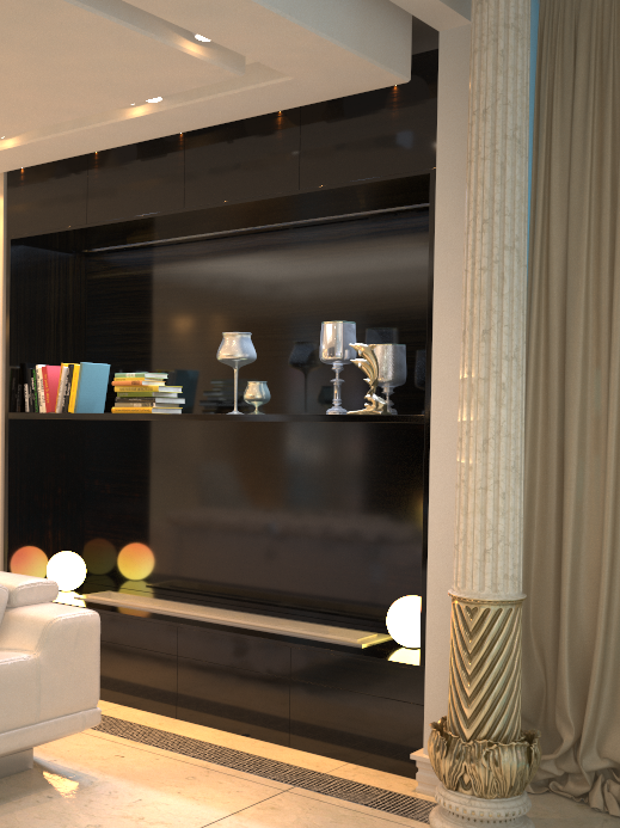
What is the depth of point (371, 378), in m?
4.268
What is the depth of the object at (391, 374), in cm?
454.0
